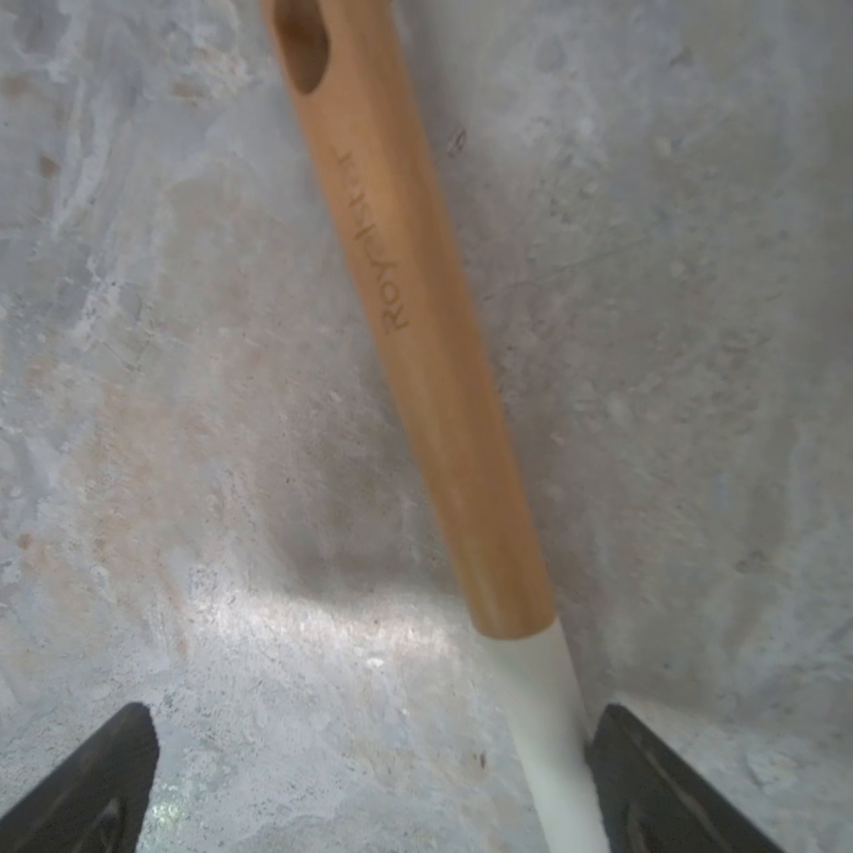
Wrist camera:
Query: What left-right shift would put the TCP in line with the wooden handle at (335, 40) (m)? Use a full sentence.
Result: The horizontal offset in the image from the tool tip to the wooden handle at (335, 40) is 0.006 meters to the left.
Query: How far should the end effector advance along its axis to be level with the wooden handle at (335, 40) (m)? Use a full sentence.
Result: The forward offset of the wooden handle at (335, 40) from the gripper's fingertips along the gripper's axis is 0.033 meters.
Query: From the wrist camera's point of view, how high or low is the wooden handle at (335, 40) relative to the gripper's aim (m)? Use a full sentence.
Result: The vertical component of the wooden handle at (335, 40)'s offset from the gripper axis, in the wrist image, is 0.109 meters up.
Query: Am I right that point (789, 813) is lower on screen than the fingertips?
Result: Yes.
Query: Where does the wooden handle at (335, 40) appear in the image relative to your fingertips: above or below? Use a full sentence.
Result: In the image, the wooden handle at (335, 40) is above the fingertips.
